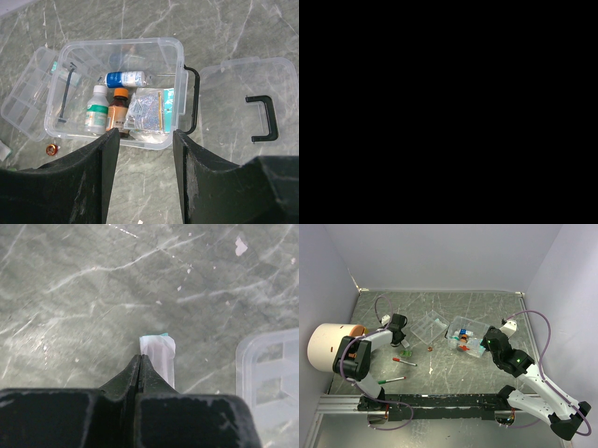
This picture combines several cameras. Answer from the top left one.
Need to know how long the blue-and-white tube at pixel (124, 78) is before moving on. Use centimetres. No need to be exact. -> 9 cm
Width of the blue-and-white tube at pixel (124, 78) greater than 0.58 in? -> Yes
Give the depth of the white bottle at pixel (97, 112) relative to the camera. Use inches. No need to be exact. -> 14 in
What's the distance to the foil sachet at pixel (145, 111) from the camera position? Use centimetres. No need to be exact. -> 34 cm
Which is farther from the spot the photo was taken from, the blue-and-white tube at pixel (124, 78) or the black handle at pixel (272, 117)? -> The blue-and-white tube
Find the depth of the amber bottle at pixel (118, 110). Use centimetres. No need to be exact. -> 35 cm
